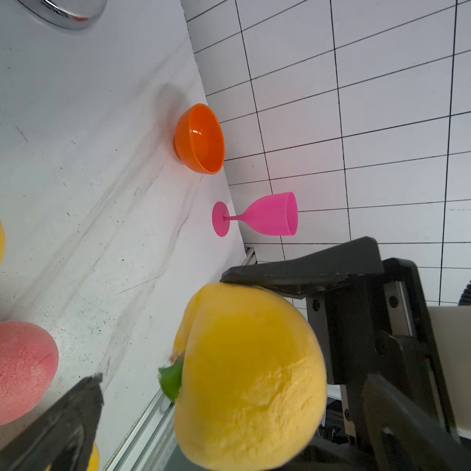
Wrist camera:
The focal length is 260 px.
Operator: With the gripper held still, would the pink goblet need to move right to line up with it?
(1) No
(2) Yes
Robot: 1
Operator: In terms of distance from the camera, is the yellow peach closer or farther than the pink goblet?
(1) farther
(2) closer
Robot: 2
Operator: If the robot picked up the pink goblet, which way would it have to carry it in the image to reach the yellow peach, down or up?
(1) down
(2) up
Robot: 1
